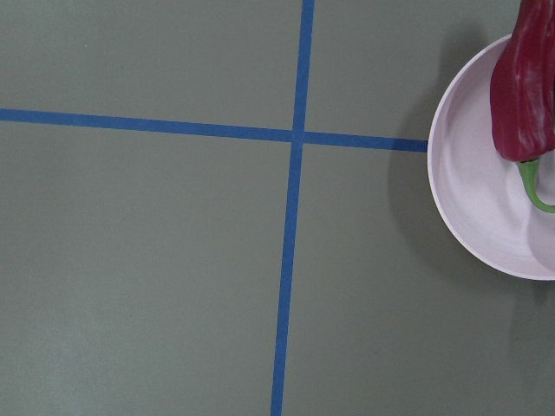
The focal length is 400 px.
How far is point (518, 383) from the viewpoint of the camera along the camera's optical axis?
0.358m

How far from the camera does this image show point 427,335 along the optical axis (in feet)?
1.168

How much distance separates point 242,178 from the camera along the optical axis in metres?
0.347

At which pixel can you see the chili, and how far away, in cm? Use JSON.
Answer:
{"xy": [524, 86], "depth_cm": 28.7}

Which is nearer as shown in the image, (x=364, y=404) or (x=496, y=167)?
(x=496, y=167)

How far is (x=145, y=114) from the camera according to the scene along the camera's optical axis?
1.126 feet

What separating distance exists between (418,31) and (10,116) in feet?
1.160

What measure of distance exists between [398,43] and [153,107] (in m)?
0.212

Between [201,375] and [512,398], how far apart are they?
280 mm

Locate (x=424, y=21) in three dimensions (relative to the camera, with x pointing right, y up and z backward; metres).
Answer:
(0.122, 0.157, -0.333)

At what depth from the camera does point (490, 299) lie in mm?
353

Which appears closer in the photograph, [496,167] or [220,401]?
[496,167]

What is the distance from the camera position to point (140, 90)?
34.2cm

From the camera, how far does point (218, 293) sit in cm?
35.5

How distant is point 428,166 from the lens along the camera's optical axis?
1.033 ft

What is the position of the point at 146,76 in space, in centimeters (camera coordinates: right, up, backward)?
(-11.0, 11.3, -34.1)

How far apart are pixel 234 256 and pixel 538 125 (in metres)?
0.256
